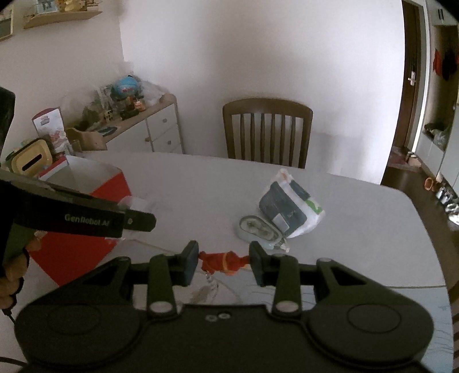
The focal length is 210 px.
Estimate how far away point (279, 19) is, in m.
0.727
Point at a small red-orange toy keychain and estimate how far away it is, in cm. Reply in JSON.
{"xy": [222, 262], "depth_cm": 13.7}
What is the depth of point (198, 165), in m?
0.523
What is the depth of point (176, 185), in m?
0.462
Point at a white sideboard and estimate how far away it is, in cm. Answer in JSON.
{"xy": [149, 129], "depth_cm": 95.7}
